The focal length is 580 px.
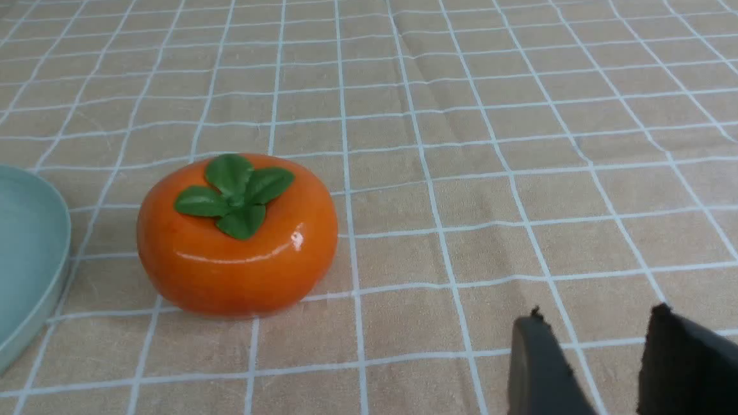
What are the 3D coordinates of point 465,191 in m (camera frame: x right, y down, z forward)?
(0.056, -0.009, 0.339)

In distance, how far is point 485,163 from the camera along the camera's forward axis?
0.358 m

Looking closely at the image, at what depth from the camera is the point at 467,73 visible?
1.451ft

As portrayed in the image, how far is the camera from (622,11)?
0.508m

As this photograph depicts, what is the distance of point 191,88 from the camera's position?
441 millimetres

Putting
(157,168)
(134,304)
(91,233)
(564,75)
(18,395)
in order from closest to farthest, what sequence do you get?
(18,395) → (134,304) → (91,233) → (157,168) → (564,75)

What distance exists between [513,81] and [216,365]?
0.970 feet

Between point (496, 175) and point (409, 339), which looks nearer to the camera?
point (409, 339)

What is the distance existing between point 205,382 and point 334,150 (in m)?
0.174

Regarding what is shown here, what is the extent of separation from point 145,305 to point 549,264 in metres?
0.201

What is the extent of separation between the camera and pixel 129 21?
0.541m

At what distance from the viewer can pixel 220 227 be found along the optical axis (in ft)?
0.800

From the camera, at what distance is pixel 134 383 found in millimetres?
251

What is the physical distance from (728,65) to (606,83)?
95 millimetres

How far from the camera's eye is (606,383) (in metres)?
0.244

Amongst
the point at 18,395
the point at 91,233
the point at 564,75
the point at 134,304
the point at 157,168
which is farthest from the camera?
the point at 564,75

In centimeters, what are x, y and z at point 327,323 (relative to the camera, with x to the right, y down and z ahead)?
(-1.9, 5.4, 27.2)

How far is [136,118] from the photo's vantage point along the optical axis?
1.355 ft

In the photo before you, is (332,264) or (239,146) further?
(239,146)

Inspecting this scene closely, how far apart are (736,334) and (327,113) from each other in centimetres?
27.4

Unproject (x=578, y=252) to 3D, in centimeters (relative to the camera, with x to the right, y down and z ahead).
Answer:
(10.8, 2.3, 30.0)

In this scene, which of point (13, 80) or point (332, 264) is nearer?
point (332, 264)

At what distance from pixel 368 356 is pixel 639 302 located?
13.0cm
